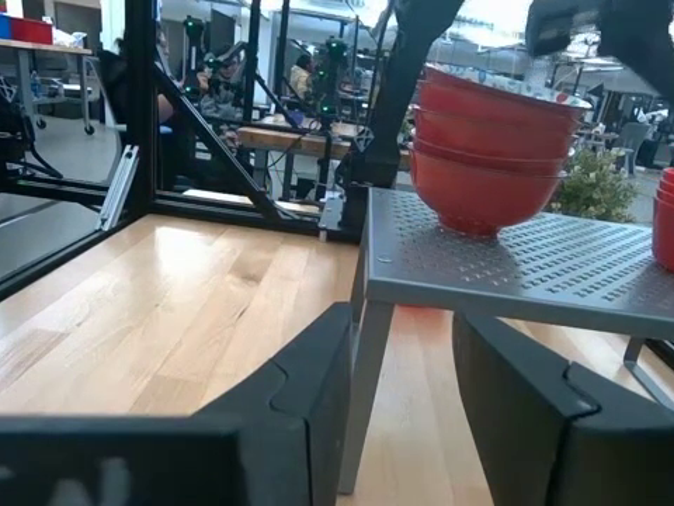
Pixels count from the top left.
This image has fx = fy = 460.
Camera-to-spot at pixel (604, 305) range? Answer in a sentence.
The camera sees the spot at pixel (604, 305) at a depth of 0.241 metres.
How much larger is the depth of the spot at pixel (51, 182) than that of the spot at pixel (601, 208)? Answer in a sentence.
The depth of the spot at pixel (51, 182) minus the depth of the spot at pixel (601, 208) comes out to 0.159 metres.
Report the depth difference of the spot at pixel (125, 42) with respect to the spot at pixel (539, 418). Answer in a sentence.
In this image, the spot at pixel (125, 42) is behind the spot at pixel (539, 418) by roughly 0.648 metres.
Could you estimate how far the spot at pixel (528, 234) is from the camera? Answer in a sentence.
Measured from the camera, the spot at pixel (528, 234) is 0.369 metres away.
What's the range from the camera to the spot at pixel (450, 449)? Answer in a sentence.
Along the camera's viewing axis, the spot at pixel (450, 449) is 0.372 metres out.
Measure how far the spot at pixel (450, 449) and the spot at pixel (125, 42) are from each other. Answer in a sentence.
Taking depth into account, the spot at pixel (450, 449) and the spot at pixel (125, 42) are 0.728 metres apart.
